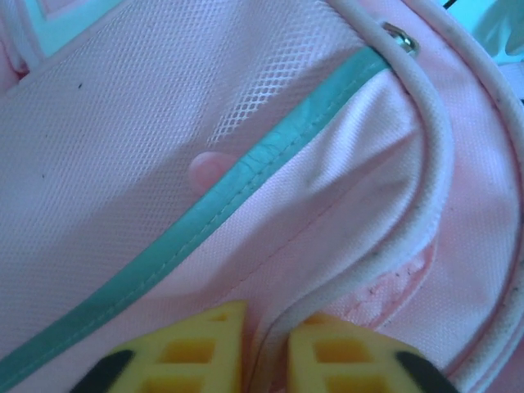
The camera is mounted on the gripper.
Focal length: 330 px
**Question:** To get the tool pointing straight at the pink fabric at (344, 172), which way do I go and by how much in m? Use a full sentence.
**Answer:** Depth aside, aligning with the pink fabric at (344, 172) needs a move of 0.023 m right and 0.037 m up.

**Question:** Distance the end effector must still advance to draw even with the pink fabric at (344, 172) in m? Use a full sentence.
**Answer:** In the gripper's forward direction, the gap from the tips to the pink fabric at (344, 172) measures 0.019 m.

